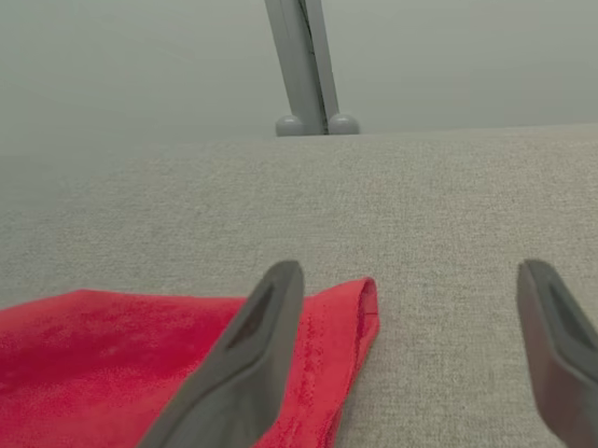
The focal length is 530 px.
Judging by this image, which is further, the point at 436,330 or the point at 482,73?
the point at 482,73

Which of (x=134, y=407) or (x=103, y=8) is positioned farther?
(x=103, y=8)

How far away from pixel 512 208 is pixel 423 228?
1.89 inches

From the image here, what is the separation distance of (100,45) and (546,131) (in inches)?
23.16

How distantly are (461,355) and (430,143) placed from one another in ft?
0.626

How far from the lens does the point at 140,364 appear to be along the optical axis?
0.195m

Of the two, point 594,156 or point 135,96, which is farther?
point 135,96

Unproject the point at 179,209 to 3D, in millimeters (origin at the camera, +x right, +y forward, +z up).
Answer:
(-65, 309, 8)

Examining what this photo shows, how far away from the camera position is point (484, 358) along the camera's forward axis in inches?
7.23

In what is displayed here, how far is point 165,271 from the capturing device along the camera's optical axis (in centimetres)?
26.0

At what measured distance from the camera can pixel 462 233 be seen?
0.246 metres

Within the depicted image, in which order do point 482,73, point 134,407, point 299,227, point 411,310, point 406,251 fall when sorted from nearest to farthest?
point 134,407 < point 411,310 < point 406,251 < point 299,227 < point 482,73

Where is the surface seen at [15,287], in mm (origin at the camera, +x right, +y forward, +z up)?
(-130, 273, -29)

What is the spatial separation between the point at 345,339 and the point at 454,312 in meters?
0.050

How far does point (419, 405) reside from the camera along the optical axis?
174mm

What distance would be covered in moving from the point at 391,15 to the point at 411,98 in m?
0.103

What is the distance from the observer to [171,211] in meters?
0.308

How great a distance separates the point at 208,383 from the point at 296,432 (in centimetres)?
9.1

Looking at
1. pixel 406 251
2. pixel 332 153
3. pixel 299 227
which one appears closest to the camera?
pixel 406 251

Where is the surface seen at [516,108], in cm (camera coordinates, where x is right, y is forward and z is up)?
(26.8, 62.7, 14.6)

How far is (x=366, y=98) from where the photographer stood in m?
0.675

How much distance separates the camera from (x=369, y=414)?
175 mm

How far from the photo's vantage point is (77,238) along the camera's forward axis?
0.987 ft
